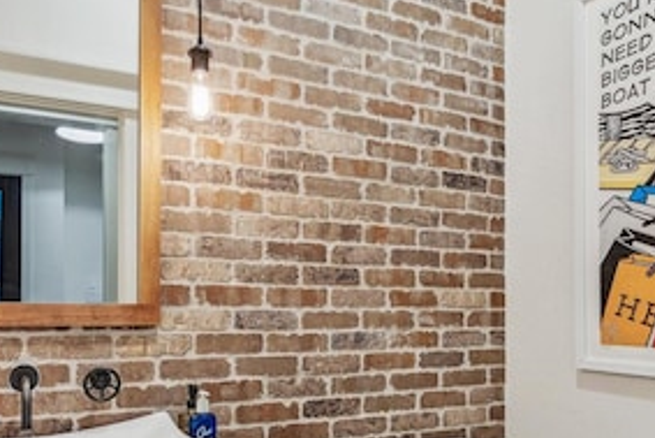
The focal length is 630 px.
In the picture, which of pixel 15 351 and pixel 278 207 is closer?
pixel 15 351

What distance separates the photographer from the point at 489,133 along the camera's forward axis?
2356 millimetres

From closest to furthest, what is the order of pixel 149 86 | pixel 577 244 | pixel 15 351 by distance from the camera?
pixel 15 351 → pixel 149 86 → pixel 577 244

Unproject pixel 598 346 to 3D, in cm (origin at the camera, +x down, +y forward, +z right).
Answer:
(40, 195, 81)

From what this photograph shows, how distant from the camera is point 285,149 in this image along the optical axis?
6.25 ft

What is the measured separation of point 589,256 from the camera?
202cm

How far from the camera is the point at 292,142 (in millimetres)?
1921

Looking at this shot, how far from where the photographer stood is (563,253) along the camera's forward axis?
2.12m

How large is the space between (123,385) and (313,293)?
63 centimetres

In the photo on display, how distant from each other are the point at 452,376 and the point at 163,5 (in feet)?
4.74

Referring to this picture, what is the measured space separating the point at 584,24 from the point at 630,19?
15 cm

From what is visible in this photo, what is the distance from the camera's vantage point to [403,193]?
83.5 inches

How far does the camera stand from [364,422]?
6.26 feet

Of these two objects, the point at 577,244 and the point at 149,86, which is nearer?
the point at 149,86

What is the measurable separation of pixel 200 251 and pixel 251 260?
6.1 inches

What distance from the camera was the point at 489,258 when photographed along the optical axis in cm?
228

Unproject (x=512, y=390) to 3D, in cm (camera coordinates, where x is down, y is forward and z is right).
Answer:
(62, 221, 64)

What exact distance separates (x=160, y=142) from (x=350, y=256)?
2.19 feet

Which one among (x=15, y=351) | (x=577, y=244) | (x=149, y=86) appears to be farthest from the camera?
(x=577, y=244)

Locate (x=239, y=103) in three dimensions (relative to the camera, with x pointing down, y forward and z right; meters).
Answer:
(-0.31, 1.84, -0.26)

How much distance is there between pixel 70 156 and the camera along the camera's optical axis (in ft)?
5.21

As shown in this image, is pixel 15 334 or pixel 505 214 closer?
pixel 15 334

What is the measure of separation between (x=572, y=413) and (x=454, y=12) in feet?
4.54
